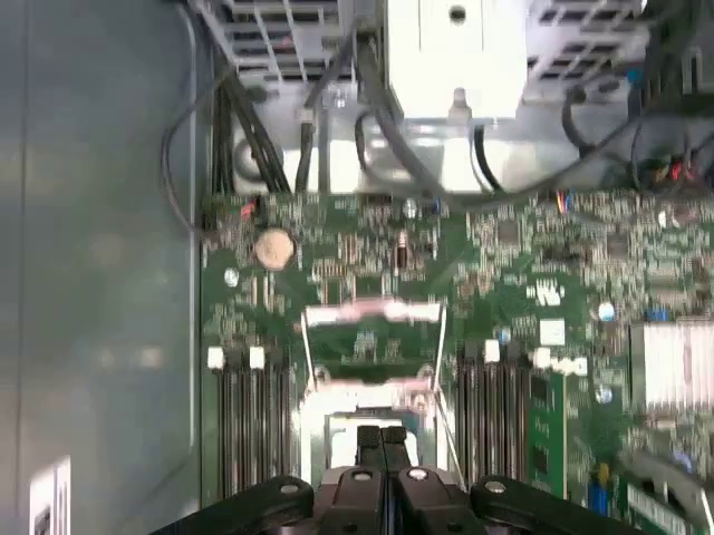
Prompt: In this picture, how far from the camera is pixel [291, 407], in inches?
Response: 9.0 inches from the camera.

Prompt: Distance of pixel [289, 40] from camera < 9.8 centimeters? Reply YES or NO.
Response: NO.

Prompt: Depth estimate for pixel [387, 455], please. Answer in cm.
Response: 13.3 centimeters from the camera.

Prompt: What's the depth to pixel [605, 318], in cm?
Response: 23.2 centimeters, roughly.

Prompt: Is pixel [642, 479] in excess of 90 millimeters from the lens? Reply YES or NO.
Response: YES.

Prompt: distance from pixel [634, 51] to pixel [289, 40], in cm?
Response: approx 17.2 centimeters

